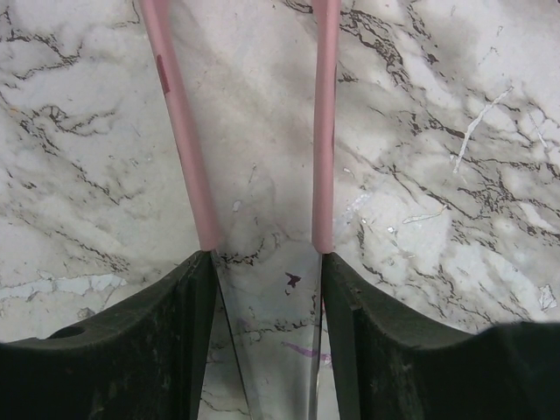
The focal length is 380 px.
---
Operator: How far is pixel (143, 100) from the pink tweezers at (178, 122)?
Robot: 1.7 centimetres.
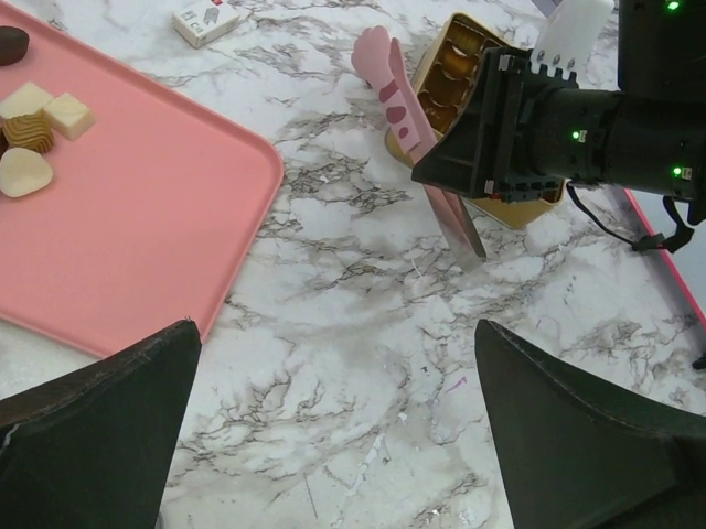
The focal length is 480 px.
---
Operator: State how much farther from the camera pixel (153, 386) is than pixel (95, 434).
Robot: 2.5 centimetres.
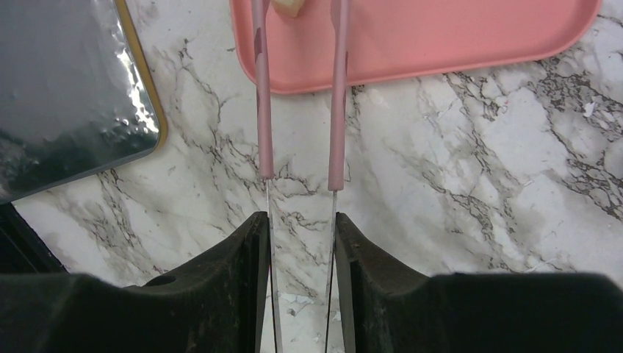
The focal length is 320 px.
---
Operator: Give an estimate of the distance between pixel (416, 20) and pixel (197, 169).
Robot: 18.9 centimetres.
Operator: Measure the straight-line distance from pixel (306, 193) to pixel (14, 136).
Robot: 25.4 centimetres.
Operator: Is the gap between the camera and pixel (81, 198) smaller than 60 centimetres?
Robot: Yes.
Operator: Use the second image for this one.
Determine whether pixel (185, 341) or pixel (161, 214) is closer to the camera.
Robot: Pixel (185, 341).
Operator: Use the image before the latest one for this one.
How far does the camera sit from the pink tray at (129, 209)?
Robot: 36.7 centimetres.
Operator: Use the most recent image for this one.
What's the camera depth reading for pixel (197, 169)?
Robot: 24.9 centimetres.
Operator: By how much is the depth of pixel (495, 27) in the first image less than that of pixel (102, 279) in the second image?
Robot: 18.6 centimetres.
